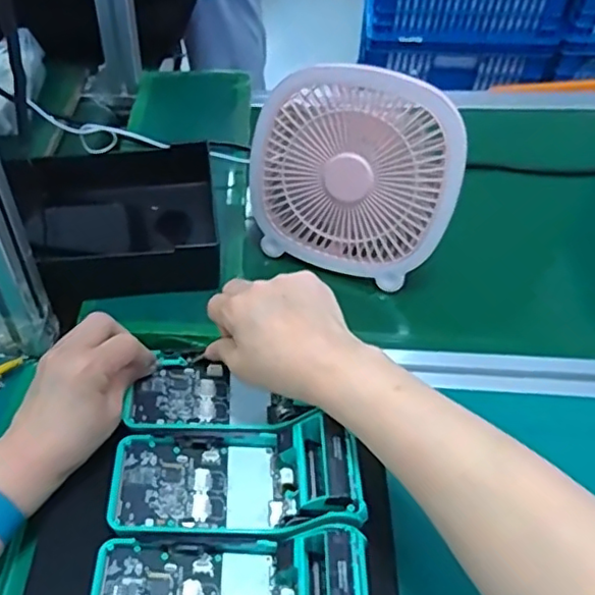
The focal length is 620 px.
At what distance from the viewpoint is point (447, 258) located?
100.5cm

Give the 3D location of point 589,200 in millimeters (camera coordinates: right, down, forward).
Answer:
(388, -131, 917)

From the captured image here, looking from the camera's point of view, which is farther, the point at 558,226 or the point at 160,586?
the point at 558,226

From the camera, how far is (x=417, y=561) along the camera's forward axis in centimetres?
43.1

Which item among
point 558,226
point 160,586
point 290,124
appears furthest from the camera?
point 558,226

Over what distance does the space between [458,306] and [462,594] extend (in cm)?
63.7

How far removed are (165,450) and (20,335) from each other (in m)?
0.163

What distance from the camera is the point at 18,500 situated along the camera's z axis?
0.390m

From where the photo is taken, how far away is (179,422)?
46.9cm

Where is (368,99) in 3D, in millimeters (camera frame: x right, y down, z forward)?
(56, -167, 544)

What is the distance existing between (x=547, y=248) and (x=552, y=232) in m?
0.023

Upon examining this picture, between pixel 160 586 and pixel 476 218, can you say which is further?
pixel 476 218

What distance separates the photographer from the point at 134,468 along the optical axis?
0.438m

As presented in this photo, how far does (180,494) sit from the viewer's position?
432 mm

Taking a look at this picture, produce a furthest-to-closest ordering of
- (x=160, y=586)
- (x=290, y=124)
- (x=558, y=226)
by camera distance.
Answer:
(x=558, y=226) → (x=290, y=124) → (x=160, y=586)

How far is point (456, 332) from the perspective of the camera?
1.029 meters

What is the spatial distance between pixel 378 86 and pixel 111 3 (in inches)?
16.38

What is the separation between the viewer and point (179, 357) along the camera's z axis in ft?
1.648

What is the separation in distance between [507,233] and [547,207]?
0.063 meters

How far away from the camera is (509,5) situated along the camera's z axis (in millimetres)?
1648

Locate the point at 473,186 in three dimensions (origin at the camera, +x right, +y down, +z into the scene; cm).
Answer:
(24.8, -16.0, 95.7)

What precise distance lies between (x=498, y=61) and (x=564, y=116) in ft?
2.945
